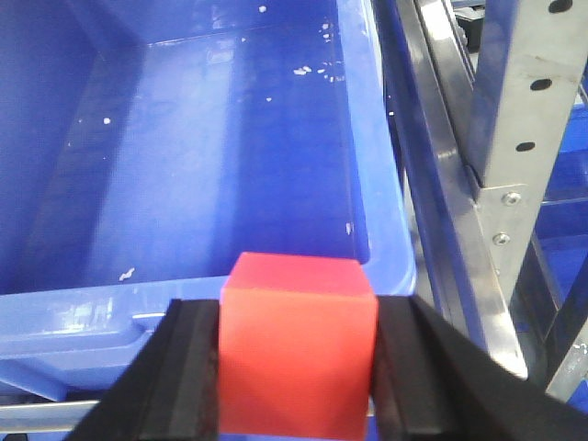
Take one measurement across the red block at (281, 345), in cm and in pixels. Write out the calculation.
Actual size ≈ 3.2 cm
Endpoints: (218, 342), (373, 350)
Size in pixels = √((373 - 218)² + (350 - 342)²) = 155 px
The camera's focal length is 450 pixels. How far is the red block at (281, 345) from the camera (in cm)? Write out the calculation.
Depth = focal length × actual size / size in pixels = 450 × 3.2 / 155 = 9.3 cm
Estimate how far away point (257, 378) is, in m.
0.10
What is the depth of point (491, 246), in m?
0.39
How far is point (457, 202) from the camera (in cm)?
36.4
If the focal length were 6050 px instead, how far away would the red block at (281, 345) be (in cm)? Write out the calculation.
Depth = focal length × actual size / size in pixels = 6050 × 3.2 / 155 = 124.9 cm
